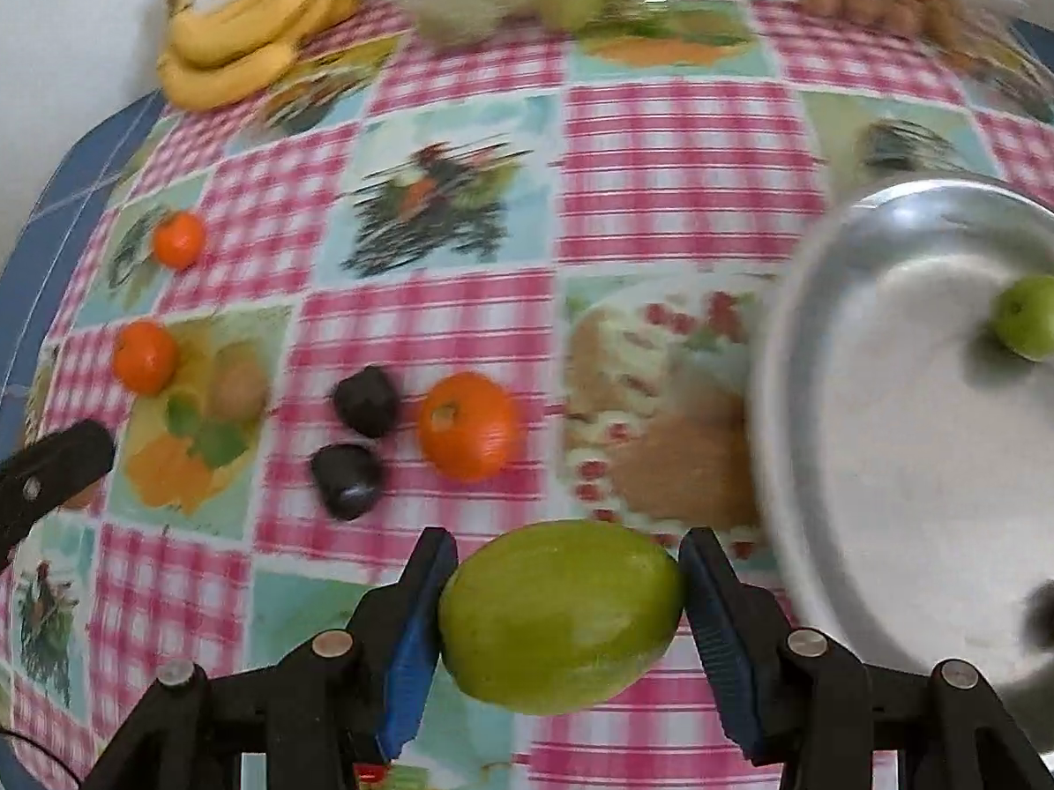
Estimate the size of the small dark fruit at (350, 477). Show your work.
Actual span ≈ 2.5 cm
Edge pixels: (337, 444), (364, 513)
Span in pixels = √((364 - 337)² + (513 - 444)²) = 74 px
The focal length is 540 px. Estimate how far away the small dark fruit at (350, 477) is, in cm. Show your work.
Distance from the camera = focal length × actual span / span in pixels = 540 × 2.5 / 74 = 18.2 cm
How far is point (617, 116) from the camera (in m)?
0.242
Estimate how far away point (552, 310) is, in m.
0.206
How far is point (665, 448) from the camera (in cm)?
18.0
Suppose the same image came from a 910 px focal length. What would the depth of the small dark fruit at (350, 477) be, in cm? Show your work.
Distance from the camera = focal length × actual span / span in pixels = 910 × 2.5 / 74 = 30.7 cm
